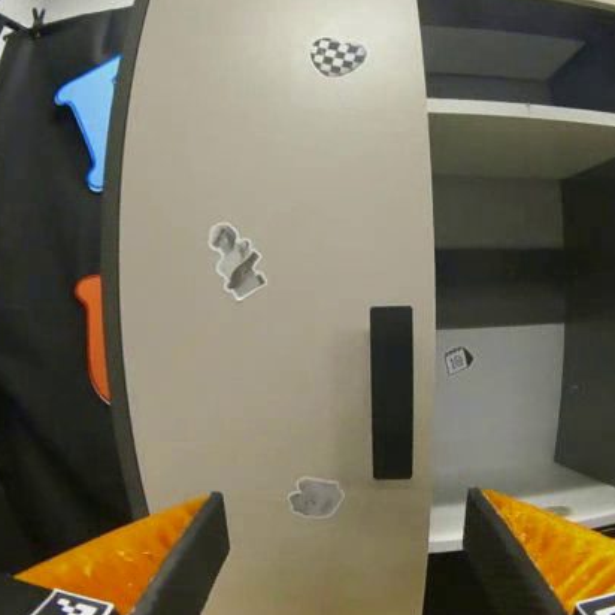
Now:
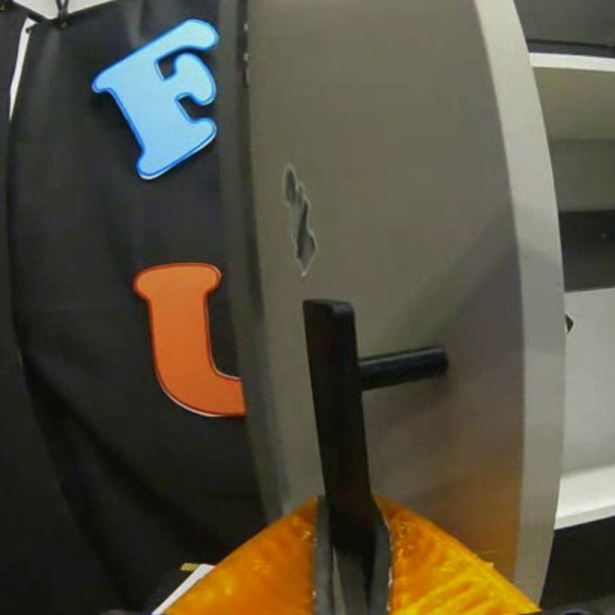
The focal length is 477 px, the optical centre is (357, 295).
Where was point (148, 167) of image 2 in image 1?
[96, 181]
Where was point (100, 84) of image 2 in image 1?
[62, 97]
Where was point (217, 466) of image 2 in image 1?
hidden
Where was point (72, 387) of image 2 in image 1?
[16, 381]
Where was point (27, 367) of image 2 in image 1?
out of view
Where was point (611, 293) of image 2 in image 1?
[517, 331]
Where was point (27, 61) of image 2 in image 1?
[0, 69]
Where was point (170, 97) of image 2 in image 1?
hidden
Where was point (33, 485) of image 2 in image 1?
out of view
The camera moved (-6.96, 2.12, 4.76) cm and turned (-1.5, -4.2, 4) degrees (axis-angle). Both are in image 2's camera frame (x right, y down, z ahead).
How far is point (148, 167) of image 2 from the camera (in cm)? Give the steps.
Match in image 1: (96, 181)
Lens distortion: too large to triangulate
Estimated depth ≈ 68.6 cm
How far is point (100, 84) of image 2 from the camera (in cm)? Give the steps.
Match in image 1: (62, 97)
Lens distortion: too large to triangulate
Estimated depth ≈ 66.8 cm
